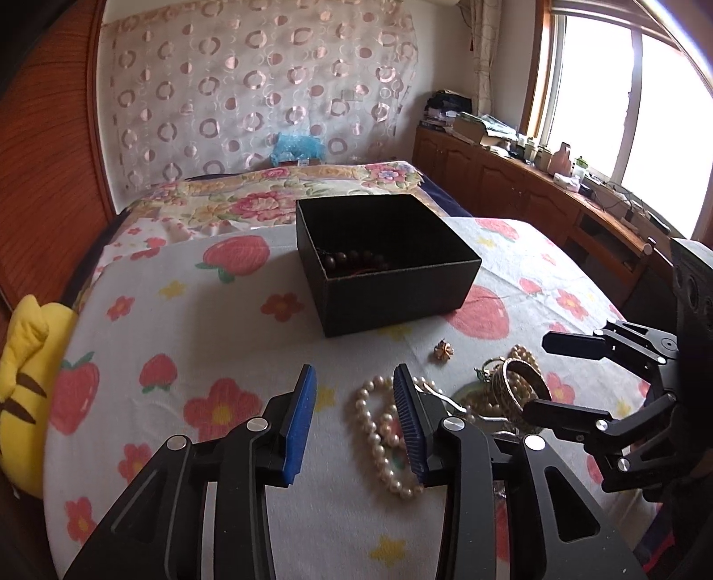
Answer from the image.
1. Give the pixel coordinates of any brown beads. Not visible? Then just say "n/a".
(353, 258)
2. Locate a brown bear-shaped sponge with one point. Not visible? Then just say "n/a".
n/a
